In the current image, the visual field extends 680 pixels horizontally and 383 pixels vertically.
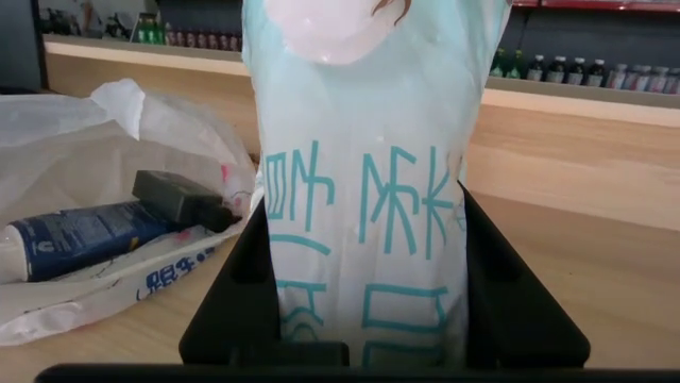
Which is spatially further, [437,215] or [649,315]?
[649,315]

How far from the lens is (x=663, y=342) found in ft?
1.01

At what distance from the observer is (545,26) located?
1.62 m

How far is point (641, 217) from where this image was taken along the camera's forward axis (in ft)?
1.56

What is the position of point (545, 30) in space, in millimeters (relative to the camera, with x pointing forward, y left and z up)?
(1629, -959, 764)

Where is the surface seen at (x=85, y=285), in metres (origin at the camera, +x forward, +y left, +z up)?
(0.262, 0.193, -0.070)

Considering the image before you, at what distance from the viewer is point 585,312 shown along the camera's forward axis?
0.33 meters

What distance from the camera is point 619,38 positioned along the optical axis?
5.054ft

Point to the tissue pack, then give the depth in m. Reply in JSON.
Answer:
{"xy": [367, 203], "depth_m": 0.075}

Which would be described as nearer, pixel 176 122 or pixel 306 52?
pixel 306 52

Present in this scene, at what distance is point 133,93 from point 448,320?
0.35 m

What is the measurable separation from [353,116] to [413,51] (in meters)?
0.02

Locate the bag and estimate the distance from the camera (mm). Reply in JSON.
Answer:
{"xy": [64, 154], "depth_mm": 408}

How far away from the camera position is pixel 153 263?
29.5 cm

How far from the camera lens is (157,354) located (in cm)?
26.4

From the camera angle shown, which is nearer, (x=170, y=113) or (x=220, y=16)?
(x=170, y=113)

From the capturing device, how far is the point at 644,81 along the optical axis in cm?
143.1

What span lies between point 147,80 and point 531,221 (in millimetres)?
696

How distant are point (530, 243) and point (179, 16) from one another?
2391mm
